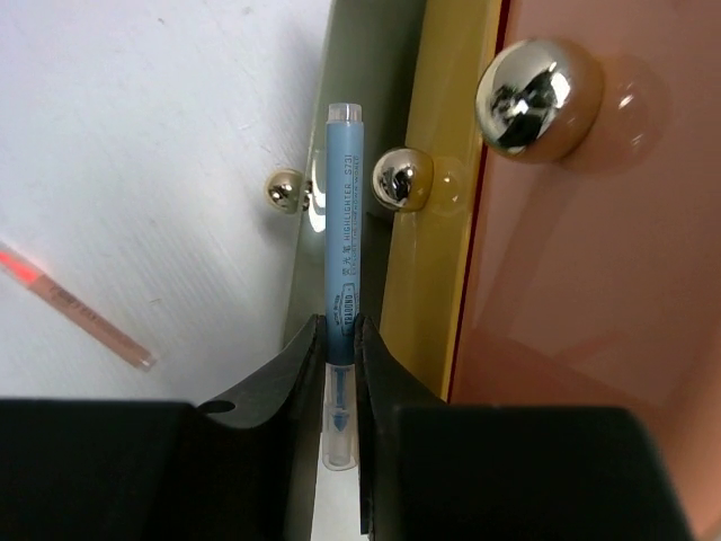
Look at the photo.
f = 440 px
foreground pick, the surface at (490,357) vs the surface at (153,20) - the surface at (490,357)
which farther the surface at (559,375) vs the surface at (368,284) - the surface at (368,284)
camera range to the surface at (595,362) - 72 mm
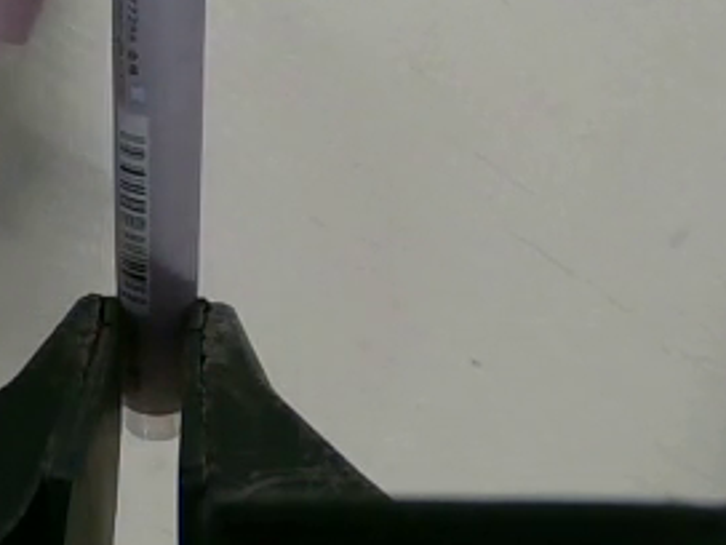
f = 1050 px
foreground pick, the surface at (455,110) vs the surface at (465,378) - the surface at (455,110)
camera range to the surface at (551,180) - 227 mm
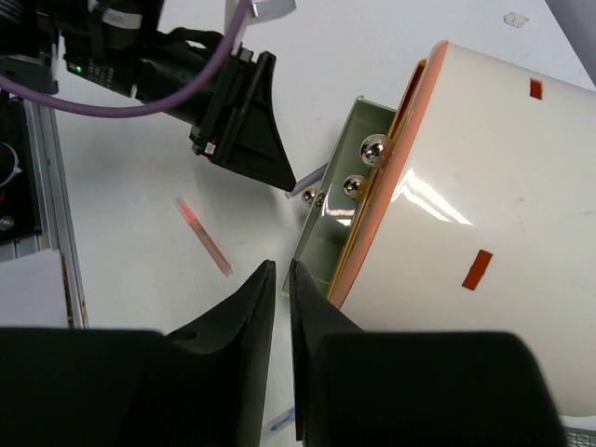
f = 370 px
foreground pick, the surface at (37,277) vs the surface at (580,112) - the surface at (580,112)
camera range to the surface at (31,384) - 31 mm
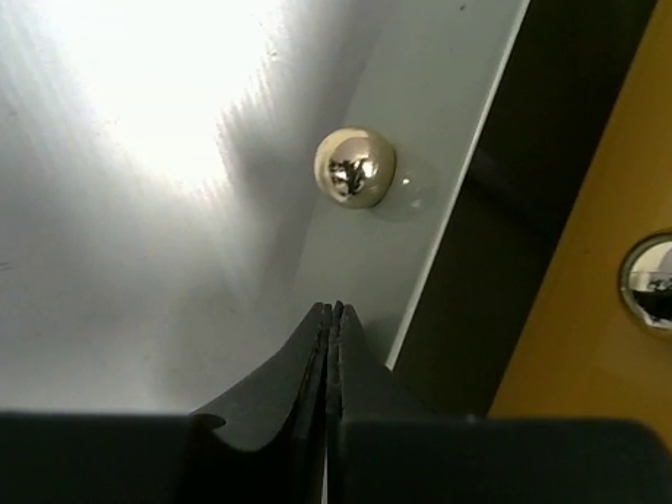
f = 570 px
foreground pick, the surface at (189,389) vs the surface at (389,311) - the surface at (389,311)
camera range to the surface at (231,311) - 220 mm
